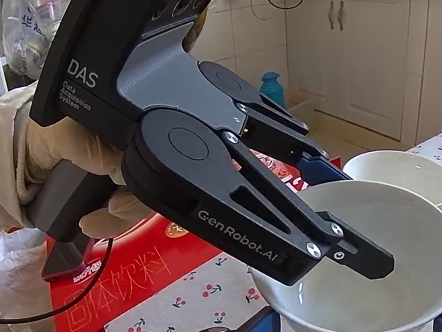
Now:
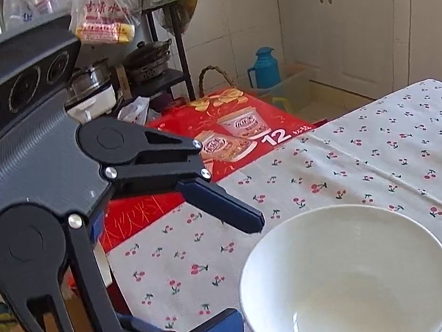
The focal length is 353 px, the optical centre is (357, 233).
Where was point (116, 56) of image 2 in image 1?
hidden
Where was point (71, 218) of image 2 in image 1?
moved
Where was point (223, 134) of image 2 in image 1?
hidden
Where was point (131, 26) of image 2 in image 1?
hidden
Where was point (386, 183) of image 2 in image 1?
hidden
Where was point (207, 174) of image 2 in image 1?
moved
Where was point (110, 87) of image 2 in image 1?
hidden
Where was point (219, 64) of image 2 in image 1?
hidden
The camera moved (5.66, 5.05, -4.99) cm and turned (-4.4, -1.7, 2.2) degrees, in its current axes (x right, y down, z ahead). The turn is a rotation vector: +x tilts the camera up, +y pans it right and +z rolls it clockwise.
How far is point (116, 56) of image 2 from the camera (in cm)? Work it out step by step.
Same point in image 1: hidden, so can't triangulate
Depth ≈ 107.1 cm
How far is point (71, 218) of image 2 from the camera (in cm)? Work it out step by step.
Same point in image 1: it moved, so can't triangulate
Depth ≈ 12.4 cm
